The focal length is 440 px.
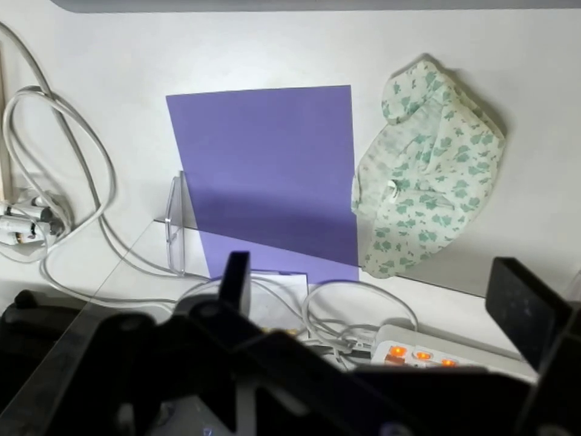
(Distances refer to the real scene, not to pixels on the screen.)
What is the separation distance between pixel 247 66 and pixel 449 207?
1.088 ft

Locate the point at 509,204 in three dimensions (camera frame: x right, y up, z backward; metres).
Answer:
(0.302, 0.018, -0.614)

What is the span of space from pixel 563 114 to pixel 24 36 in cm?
71.2

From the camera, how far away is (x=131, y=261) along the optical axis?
78.9 centimetres

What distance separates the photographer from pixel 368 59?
1.810ft

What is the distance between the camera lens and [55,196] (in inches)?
29.28

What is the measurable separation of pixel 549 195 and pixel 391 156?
21.8 cm

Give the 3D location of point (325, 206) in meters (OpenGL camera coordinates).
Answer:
(0.053, 0.017, -0.667)

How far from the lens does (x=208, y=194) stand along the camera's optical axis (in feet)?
2.275

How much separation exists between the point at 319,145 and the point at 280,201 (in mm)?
110

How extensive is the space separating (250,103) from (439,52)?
248 millimetres

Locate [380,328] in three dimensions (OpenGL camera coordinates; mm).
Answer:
(152, -187, -750)

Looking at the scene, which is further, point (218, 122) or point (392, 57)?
point (218, 122)

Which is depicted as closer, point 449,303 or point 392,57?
point 392,57

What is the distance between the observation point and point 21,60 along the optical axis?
24.79 inches

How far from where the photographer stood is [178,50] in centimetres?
58.6

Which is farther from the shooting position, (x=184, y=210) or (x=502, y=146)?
(x=184, y=210)

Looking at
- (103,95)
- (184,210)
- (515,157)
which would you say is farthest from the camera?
(184,210)

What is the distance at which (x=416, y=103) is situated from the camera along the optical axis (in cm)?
55.5

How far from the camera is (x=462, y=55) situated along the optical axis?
0.531 m

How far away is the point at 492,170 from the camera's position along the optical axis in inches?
22.04

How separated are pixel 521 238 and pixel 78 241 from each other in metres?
0.724

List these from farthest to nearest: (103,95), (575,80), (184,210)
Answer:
1. (184,210)
2. (103,95)
3. (575,80)
